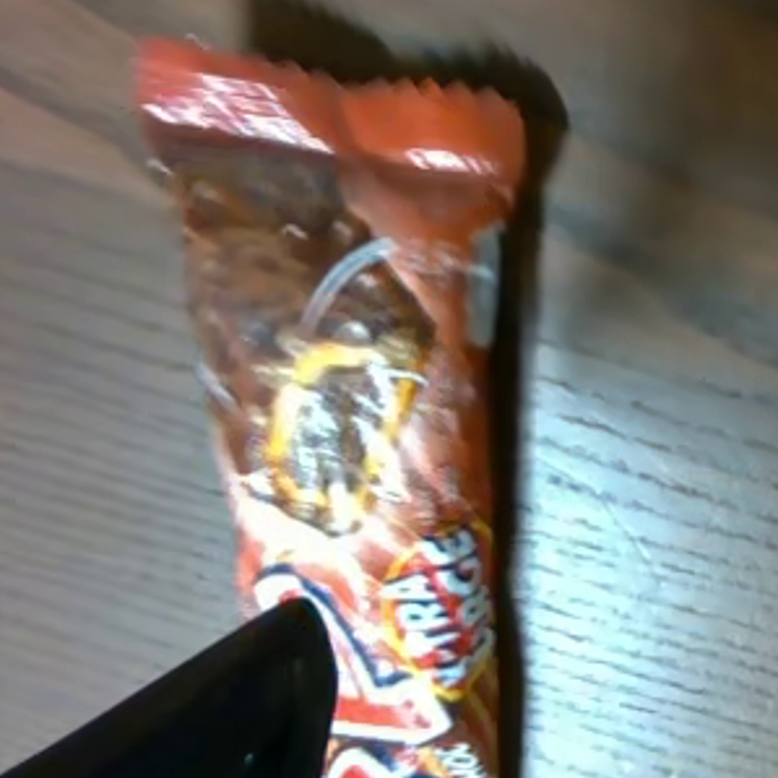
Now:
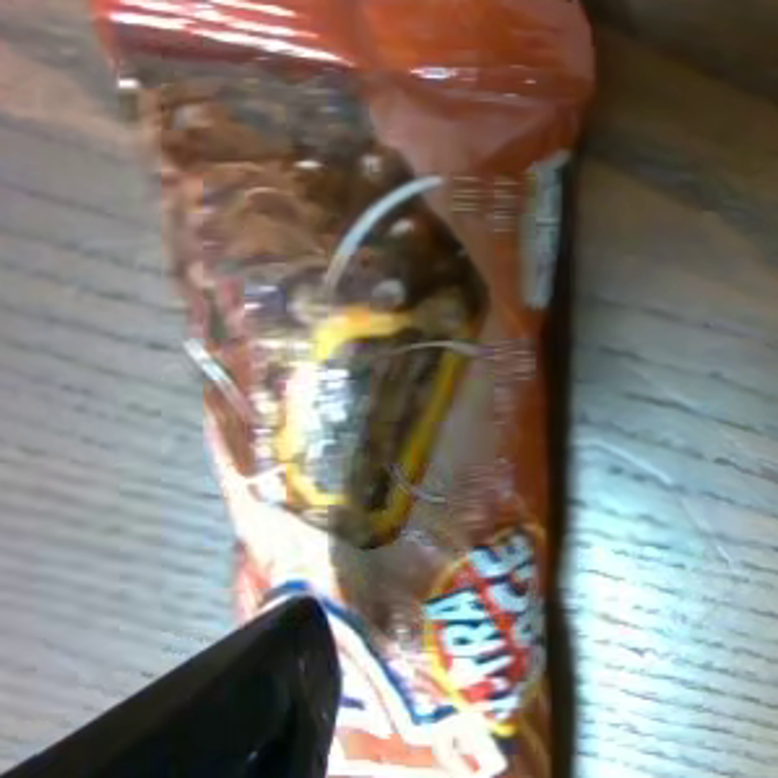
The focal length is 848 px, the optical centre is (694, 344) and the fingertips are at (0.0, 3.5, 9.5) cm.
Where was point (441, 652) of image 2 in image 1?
[397, 626]
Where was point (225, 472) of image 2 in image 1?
[225, 471]
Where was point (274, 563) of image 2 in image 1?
[265, 548]
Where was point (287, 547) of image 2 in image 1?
[273, 534]
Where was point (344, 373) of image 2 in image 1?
[319, 395]
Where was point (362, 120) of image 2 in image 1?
[335, 194]
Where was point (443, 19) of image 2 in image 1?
[404, 114]
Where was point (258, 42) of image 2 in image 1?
[260, 134]
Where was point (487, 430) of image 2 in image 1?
[435, 444]
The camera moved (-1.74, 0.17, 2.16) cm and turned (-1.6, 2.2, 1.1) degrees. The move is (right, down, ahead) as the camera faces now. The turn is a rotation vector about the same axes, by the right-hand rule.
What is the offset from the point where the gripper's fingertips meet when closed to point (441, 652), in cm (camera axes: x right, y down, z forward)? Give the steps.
In image 1: (397, 626)
Lens distortion: small
With the camera's turn undone = (397, 626) rotated by (1.6, -2.2, -1.1) degrees = (368, 610)
Shift in x = 368 - 441 = -73 px
Pixels from centre = 368 - 694 = -326 px
Depth = (focal length · move right - pixels from centre · move ahead) / shift = (848 · (-1.74) - (-326) · 2.16) / (-73) = (-1475.52 - (-704.16)) / (-73) = -771.36 / (-73) = 10.6 cm
Right of the camera = (x - centre x) · depth / focal length = (441 - 694) · 10.6 / 848 = -3.2 cm
Down from the camera = (y - centre y) · depth / focal length = (652 - 344) · 10.6 / 848 = 3.8 cm
From the fingertips = (right, down, depth) - fingertips = (-3.2, 3.8, 10.6) - (0.0, 3.5, 9.5) = (-3.2, 0.3, 1.1) cm
Between the fingers? maybe
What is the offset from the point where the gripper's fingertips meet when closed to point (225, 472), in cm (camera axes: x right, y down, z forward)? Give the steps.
In image 1: (225, 471)
Lens distortion: small
With the camera's turn undone = (225, 471) rotated by (1.6, -2.2, -1.1) degrees = (186, 459)
Shift in x = 186 - 225 = -39 px
Pixels from centre = 186 - 694 = -508 px
Depth = (focal length · move right - pixels from centre · move ahead) / shift = (848 · (-1.74) - (-508) · 2.16) / (-39) = (-1475.52 - (-1097.28)) / (-39) = -378.24 / (-39) = 9.7 cm
Right of the camera = (x - centre x) · depth / focal length = (225 - 694) · 9.7 / 848 = -5.4 cm
Down from the camera = (y - centre y) · depth / focal length = (472 - 344) · 9.7 / 848 = 1.5 cm
From the fingertips = (right, down, depth) - fingertips = (-5.4, 1.5, 9.7) - (0.0, 3.5, 9.5) = (-5.4, -2.0, 0.2) cm
Between the fingers? no
